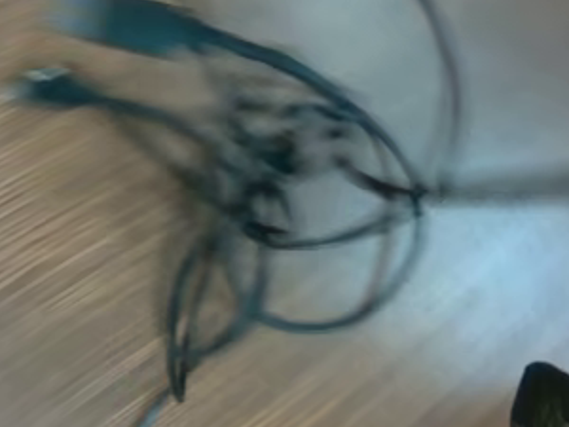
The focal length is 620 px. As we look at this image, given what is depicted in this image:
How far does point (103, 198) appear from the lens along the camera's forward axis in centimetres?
26.7

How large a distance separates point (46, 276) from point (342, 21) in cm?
19.1

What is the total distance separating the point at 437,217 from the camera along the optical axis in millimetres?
366

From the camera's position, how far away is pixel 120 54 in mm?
261

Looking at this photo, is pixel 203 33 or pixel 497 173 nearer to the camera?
pixel 203 33

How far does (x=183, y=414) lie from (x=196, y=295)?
0.059 metres

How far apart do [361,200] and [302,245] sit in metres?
0.042

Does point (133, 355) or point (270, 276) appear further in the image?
point (270, 276)

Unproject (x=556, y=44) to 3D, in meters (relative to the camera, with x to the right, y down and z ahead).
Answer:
(0.170, -0.107, 0.395)

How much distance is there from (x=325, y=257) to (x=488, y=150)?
126 mm

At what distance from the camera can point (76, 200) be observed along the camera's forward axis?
26.2 cm

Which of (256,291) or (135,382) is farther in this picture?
(256,291)

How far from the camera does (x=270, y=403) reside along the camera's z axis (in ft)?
1.074

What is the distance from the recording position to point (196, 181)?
28.8 centimetres

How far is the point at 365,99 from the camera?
32.9cm

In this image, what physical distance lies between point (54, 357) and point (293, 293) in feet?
0.400

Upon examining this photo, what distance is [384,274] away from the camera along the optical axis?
13.86 inches

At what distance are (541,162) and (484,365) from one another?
13.2cm

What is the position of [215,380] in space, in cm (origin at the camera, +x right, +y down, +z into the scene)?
(-3.5, 8.2, 30.9)

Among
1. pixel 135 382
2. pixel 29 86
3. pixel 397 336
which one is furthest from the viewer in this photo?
pixel 397 336

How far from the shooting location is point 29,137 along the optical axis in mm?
248

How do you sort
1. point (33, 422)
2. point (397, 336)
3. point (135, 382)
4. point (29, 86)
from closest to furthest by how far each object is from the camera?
point (29, 86) < point (33, 422) < point (135, 382) < point (397, 336)

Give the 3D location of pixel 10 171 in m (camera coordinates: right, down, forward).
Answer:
(-0.114, -0.017, 0.246)
